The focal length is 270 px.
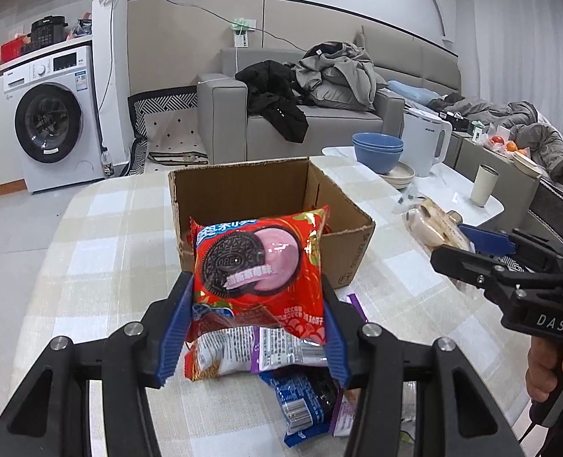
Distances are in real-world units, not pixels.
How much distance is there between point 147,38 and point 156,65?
295mm

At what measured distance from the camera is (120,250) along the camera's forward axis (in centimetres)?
40.6

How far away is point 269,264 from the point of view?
0.102m

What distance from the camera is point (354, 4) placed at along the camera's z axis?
7.461ft

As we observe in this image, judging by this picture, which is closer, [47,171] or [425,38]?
[47,171]

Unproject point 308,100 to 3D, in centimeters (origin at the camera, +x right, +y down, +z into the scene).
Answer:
(24.5, -106.2, 202.0)

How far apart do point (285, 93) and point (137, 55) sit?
146.7cm

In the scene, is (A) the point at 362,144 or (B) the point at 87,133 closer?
(A) the point at 362,144

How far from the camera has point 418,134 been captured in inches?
39.78

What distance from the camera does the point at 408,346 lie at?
75mm

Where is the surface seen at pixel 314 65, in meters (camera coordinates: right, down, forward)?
(0.338, -1.465, 2.054)

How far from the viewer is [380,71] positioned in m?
2.699

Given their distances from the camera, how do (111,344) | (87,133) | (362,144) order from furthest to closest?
(87,133), (362,144), (111,344)

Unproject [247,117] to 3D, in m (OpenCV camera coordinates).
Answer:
(-0.201, -0.682, 1.510)

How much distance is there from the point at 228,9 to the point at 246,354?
9.146ft

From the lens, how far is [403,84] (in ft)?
8.852

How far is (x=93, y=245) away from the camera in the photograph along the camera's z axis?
0.400m

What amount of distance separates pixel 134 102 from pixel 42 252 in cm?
161.8

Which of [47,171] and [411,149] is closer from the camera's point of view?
[411,149]

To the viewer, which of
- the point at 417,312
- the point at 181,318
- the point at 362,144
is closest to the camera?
the point at 181,318

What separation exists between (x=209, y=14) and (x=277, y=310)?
274.8 centimetres

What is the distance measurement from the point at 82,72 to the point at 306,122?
1.515 metres

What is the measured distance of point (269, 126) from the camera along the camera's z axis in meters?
1.566
